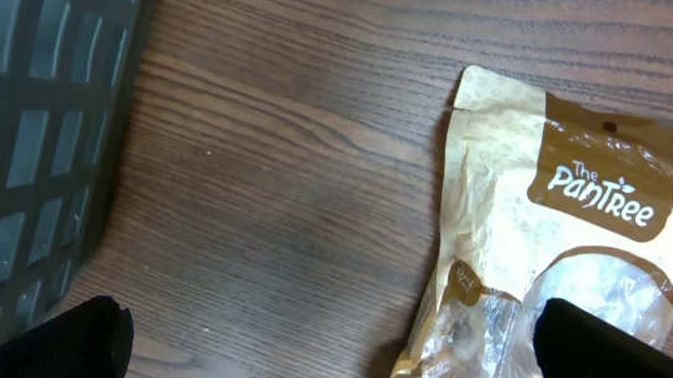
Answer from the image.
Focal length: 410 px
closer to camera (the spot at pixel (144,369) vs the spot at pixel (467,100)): the spot at pixel (467,100)
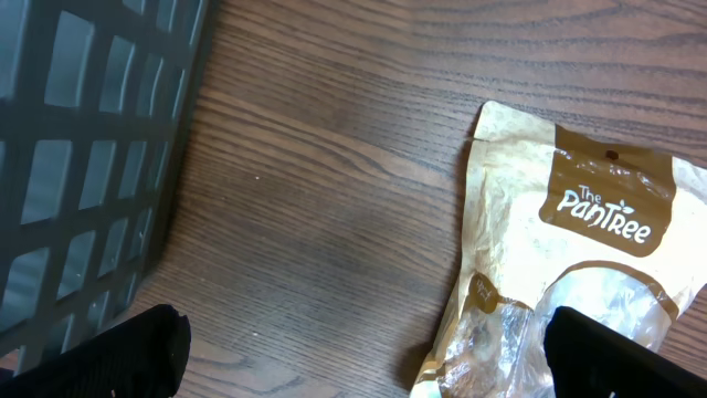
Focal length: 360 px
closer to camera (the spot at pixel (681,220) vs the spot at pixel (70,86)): the spot at pixel (70,86)
